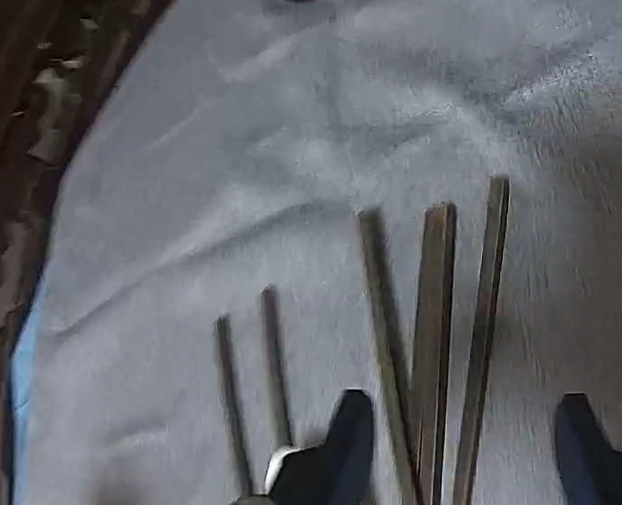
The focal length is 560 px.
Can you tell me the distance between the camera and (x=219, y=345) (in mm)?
276

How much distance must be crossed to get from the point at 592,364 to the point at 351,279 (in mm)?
106

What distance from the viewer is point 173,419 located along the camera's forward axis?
0.941 ft

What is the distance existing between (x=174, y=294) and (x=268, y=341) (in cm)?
9.3

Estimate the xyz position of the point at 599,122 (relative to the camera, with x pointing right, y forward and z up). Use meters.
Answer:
(0.098, 0.171, 0.047)

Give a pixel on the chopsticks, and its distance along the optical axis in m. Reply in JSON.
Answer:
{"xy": [440, 347], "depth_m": 0.188}

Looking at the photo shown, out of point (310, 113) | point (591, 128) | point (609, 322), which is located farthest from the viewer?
point (310, 113)

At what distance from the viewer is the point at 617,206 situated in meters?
0.158

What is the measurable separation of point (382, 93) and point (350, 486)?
19.5cm

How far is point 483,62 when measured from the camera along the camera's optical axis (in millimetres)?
216

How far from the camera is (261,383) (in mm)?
247

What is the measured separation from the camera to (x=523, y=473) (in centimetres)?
15.4

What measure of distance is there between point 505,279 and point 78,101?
1.973 feet

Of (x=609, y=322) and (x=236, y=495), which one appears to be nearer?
(x=609, y=322)

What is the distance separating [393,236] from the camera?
0.719 ft

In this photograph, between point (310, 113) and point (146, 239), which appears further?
point (146, 239)

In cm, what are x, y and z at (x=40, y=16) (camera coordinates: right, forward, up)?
(-35.0, 58.2, 27.8)

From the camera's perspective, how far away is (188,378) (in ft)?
0.942
